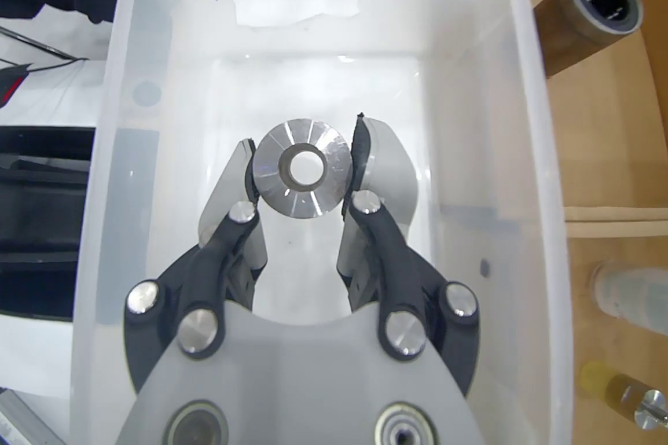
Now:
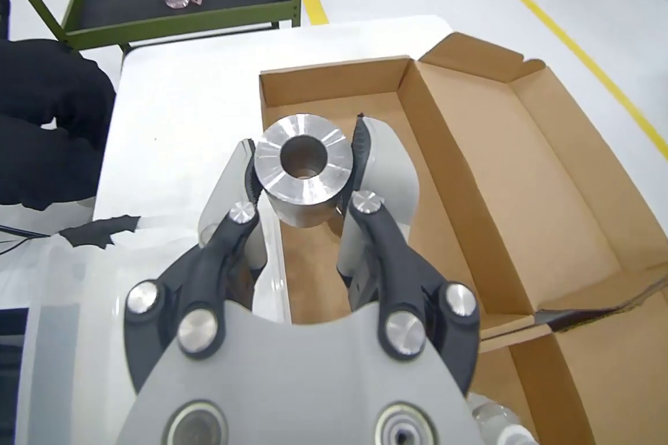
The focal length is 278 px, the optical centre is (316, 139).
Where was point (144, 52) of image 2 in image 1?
out of view
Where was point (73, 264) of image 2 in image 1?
[165, 18]
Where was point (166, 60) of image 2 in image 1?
out of view
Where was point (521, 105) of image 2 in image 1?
out of view
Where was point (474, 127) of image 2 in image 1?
out of view
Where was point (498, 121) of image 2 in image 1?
out of view
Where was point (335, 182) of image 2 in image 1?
moved
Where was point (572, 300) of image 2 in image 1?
out of view
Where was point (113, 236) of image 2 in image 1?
out of view
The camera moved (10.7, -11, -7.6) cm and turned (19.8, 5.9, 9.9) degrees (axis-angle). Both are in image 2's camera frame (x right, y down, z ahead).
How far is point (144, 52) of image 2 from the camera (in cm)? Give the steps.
Match in image 1: out of view, so can't triangulate
Depth by eye: about 46.8 cm
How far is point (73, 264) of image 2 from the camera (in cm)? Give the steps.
Match in image 1: (165, 18)
Lens distortion: too large to triangulate
Depth by eye: about 23.7 cm
